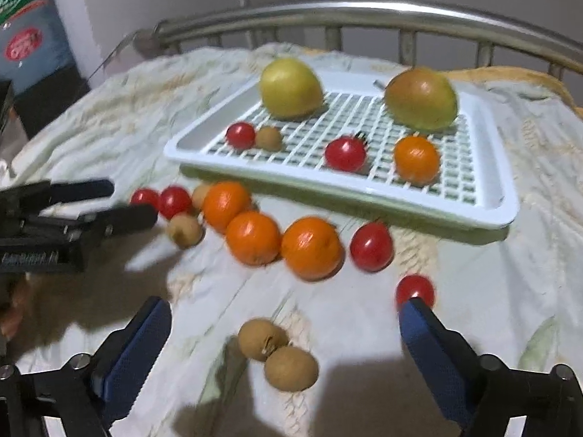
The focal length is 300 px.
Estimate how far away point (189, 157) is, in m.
0.255
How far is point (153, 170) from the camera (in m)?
0.315
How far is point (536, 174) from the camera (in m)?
0.219
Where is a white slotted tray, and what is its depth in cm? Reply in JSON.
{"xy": [473, 190], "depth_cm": 21.9}
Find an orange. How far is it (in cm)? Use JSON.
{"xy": [313, 251], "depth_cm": 17.6}
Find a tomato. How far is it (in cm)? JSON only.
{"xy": [370, 245], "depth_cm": 18.0}
